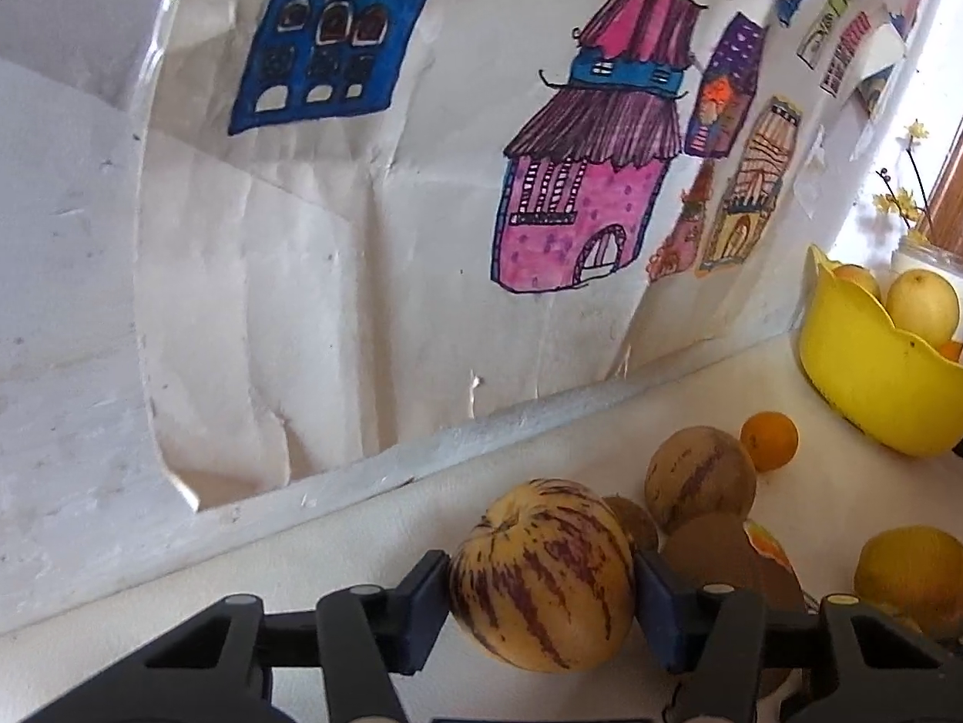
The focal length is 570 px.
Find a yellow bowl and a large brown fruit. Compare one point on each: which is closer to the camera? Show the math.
Yellow bowl: at (884, 378), depth: about 35.6 cm
Large brown fruit: at (541, 576), depth: about 12.9 cm
Compare the depths: 12.9 < 35.6
Closer to the camera: large brown fruit
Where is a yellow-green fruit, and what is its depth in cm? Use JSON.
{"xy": [918, 573], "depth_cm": 19.9}
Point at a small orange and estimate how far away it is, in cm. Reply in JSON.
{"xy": [768, 437], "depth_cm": 28.8}
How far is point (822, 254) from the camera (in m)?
0.424
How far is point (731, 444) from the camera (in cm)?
22.6
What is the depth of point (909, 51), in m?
0.346
